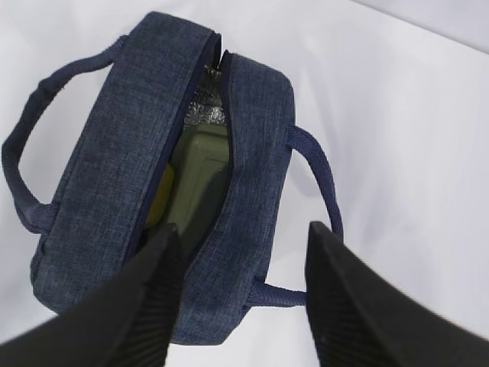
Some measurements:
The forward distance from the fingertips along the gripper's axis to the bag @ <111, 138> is 0.129 meters.
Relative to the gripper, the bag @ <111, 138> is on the left.
